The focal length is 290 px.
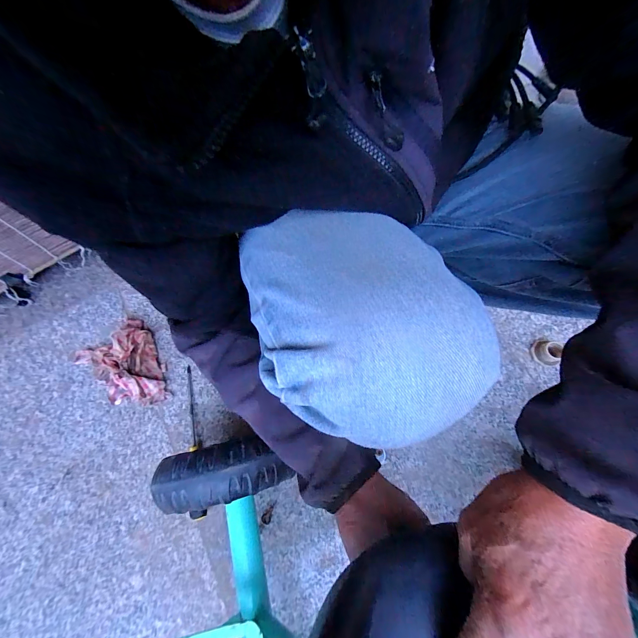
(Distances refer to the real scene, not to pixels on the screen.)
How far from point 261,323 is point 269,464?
0.700ft

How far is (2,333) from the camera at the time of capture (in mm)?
597

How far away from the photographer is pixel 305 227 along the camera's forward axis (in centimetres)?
19.8

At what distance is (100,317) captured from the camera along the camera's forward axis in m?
0.597

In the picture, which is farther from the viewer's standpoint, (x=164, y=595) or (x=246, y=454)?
(x=164, y=595)

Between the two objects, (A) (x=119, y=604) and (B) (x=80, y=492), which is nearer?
(A) (x=119, y=604)

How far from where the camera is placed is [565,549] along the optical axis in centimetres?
15.2

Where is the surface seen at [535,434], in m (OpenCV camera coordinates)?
(0.125, 0.067, 0.168)

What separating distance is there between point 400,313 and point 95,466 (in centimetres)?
62.9

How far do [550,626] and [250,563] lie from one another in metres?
0.329

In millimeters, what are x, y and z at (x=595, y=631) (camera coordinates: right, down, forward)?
(136, 154, 143)

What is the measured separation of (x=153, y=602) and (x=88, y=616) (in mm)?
97

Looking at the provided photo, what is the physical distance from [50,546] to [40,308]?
0.442m

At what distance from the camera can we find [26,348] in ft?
1.916

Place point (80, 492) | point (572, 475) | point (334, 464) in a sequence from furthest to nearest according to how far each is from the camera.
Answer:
point (80, 492) → point (334, 464) → point (572, 475)

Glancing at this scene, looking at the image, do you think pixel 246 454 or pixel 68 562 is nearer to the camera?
pixel 246 454

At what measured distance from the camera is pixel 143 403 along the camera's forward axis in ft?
1.761

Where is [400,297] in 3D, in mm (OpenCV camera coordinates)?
(39, -10, 139)

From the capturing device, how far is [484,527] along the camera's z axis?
17.6 centimetres

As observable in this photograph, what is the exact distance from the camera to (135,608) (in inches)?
17.37

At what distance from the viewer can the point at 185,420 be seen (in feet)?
1.728

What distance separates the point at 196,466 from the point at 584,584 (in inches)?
12.61

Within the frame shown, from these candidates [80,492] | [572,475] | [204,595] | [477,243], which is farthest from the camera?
[80,492]
